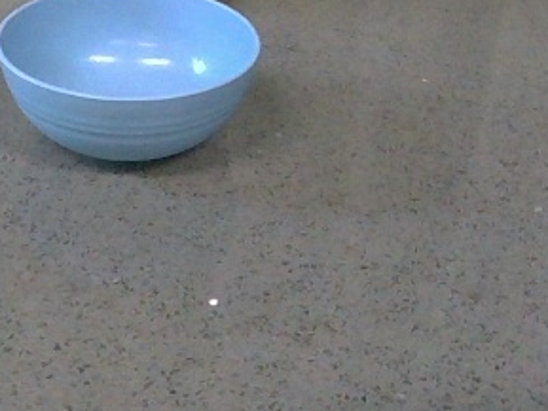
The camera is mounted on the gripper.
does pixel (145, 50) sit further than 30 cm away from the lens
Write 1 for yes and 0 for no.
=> 1
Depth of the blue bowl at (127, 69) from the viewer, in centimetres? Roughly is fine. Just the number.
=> 44
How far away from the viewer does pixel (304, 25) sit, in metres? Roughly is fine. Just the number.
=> 0.55
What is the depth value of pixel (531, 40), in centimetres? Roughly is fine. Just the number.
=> 57
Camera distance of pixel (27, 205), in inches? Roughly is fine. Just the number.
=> 14
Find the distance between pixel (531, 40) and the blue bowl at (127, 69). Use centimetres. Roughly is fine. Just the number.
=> 30
